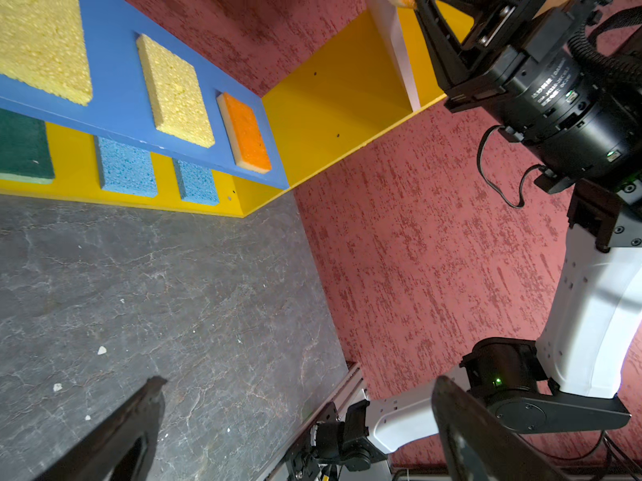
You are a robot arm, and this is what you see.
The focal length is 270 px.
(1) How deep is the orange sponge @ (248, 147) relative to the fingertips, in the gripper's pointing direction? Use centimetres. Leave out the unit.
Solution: 38.5
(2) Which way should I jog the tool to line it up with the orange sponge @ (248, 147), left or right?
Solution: left
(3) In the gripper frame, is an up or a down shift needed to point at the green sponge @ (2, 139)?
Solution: up
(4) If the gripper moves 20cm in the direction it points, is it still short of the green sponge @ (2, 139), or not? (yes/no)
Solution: Yes
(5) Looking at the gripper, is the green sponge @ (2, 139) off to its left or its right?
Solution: left
